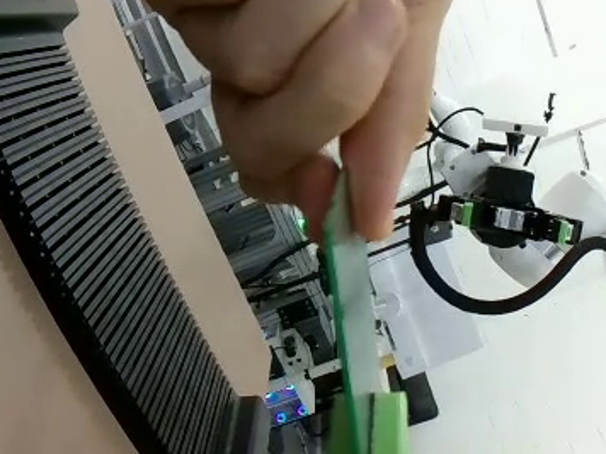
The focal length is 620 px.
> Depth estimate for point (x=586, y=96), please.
4.01 m
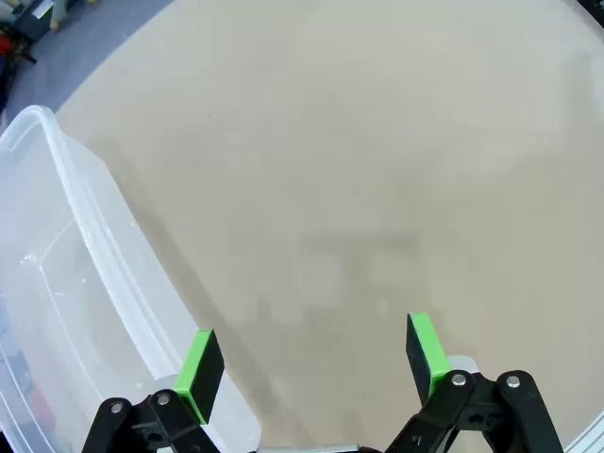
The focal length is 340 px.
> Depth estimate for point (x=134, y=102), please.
0.30 m
